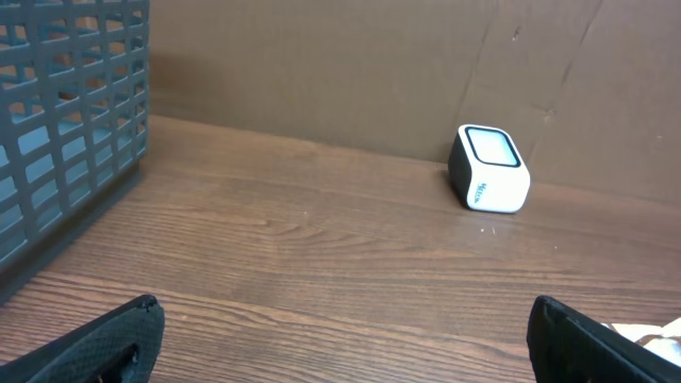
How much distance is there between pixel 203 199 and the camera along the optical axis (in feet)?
1.371

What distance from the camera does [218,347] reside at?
10.21 inches

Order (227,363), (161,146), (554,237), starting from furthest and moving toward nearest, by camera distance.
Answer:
(161,146), (554,237), (227,363)

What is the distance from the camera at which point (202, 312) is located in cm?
28.3

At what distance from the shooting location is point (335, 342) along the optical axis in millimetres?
279

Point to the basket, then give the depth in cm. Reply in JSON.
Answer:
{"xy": [64, 118], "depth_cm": 28.0}

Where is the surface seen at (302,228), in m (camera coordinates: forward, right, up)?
(0.400, -0.046, -0.041)

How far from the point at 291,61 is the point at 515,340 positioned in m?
0.564

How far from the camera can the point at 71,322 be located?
0.258 m

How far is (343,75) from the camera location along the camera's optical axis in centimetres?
57.5

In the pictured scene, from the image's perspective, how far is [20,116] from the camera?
0.748ft

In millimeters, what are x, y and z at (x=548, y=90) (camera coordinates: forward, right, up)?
(555, 334, 165)

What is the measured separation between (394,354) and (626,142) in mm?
584

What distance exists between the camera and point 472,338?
30.1 centimetres

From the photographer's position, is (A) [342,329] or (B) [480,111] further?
(B) [480,111]

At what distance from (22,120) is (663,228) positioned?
789 millimetres

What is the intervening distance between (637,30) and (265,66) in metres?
0.569

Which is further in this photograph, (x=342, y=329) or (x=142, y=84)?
(x=142, y=84)
